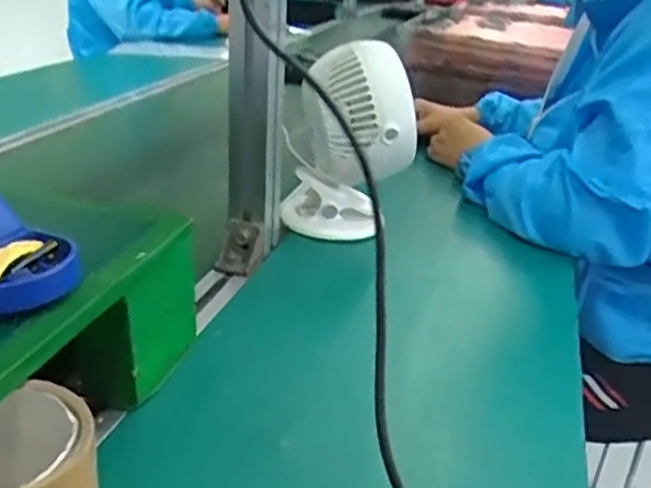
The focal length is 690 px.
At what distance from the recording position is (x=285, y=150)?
2.355 feet

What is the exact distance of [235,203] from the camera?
2.257 ft

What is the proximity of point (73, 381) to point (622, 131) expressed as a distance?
1.748 feet

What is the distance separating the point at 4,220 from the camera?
0.415 metres

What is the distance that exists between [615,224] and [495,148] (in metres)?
0.183

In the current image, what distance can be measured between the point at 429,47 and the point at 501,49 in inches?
4.30

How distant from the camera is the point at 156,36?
171.5cm

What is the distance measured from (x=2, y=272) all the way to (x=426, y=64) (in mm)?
841

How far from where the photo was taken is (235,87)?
25.31 inches

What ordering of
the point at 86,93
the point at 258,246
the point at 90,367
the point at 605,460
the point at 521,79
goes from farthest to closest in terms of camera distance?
the point at 86,93, the point at 521,79, the point at 605,460, the point at 258,246, the point at 90,367

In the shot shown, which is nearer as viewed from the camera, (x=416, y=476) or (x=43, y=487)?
(x=43, y=487)

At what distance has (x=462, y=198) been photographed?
85.9cm

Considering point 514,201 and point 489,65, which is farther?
point 489,65

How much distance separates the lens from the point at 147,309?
0.444 meters

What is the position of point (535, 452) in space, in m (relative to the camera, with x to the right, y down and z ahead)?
(0.209, 0.208, 0.683)

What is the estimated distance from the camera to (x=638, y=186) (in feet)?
2.143

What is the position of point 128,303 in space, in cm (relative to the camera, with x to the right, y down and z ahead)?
(-12.5, 3.8, 43.4)

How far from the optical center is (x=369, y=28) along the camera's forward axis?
1158mm

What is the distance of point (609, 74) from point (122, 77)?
1.493 metres

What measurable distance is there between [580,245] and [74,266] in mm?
529

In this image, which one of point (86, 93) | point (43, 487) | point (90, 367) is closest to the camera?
point (43, 487)

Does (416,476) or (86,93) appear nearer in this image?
(416,476)

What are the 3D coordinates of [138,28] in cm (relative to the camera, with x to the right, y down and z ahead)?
(-46.8, -54.1, 172.1)
